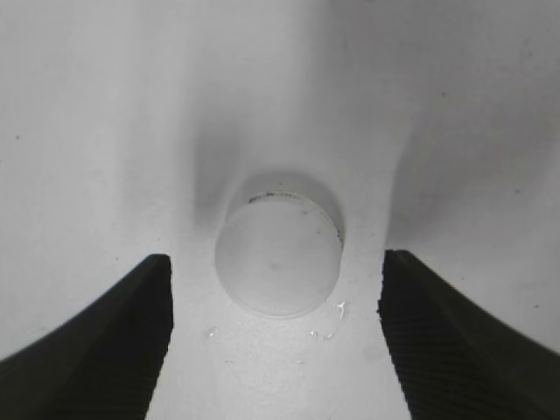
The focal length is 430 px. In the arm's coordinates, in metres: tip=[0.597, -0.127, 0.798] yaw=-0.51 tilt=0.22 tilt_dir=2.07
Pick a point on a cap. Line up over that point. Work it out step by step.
Cap: at (278, 255)
Where the gripper would land: (290, 248)
Gap right in the picture ≈ -0.004 m
Gap up in the picture ≈ -0.003 m
Picture right, in the arm's axes = (cos(yaw), sin(yaw)) = (cos(-0.51), sin(-0.51)) = (0.873, -0.488)
Picture up, in the arm's axes = (-sin(yaw), cos(yaw)) = (0.488, 0.873)
Move = gap right × picture right + gap up × picture up = -0.004 × (0.873, -0.488) + (-0.003) × (0.488, 0.873) = (-0.005, -0.001) m
New position = tip + move = (0.597, -0.127) + (-0.005, -0.001) = (0.592, -0.128) m
Distance to move = √((-0.005)² + (-0.001)²) = 0.005 m
Already lined up (within 0.02 m)? 0.005 < 0.02, so yes
